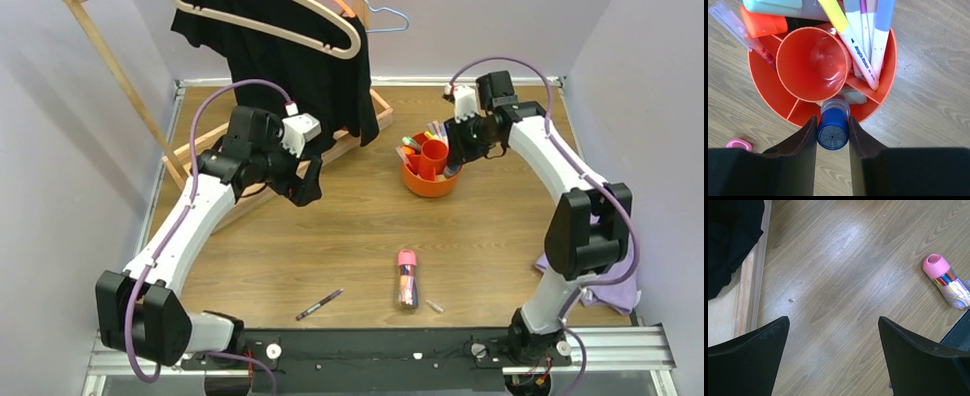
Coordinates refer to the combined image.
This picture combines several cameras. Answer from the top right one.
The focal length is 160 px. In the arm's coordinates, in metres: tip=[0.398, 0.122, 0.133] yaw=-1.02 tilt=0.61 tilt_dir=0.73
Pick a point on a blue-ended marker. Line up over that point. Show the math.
Blue-ended marker: at (833, 136)
Where the gripper would land: (833, 120)
Error right in the picture ≈ 0.004 m
Error up in the picture ≈ -0.001 m
Picture right, in the arm's axes = (cos(yaw), sin(yaw)) = (cos(-1.02), sin(-1.02)) = (0.523, -0.852)
Picture up, in the arm's axes = (-sin(yaw), cos(yaw)) = (0.852, 0.523)
Move = error right × picture right + error up × picture up = 0.004 × (0.523, -0.852) + (-0.001) × (0.852, 0.523) = (0.001, -0.004) m
Target = tip + move = (0.398, 0.122) + (0.001, -0.004) = (0.399, 0.118) m
Distance to move = √(0.001² + (-0.004)²) = 0.004 m
Lined up before the move (within 0.02 m)? 0.004 < 0.02, so yes
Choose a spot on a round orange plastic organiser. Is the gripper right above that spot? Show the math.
Round orange plastic organiser: at (888, 73)
Where the gripper would land: (833, 120)
Error right in the picture ≈ 0.052 m
Error up in the picture ≈ 0.039 m
Picture right, in the arm's axes = (cos(yaw), sin(yaw)) = (cos(-1.02), sin(-1.02)) = (0.523, -0.852)
Picture up, in the arm's axes = (-sin(yaw), cos(yaw)) = (0.852, 0.523)
Move = error right × picture right + error up × picture up = 0.052 × (0.523, -0.852) + 0.039 × (0.852, 0.523) = (0.060, -0.024) m
Target = tip + move = (0.398, 0.122) + (0.060, -0.024) = (0.458, 0.098) m
Distance to move = √(0.060² + (-0.024)²) = 0.065 m
Lined up (within 0.02 m)? 0.065 ≥ 0.02, so no
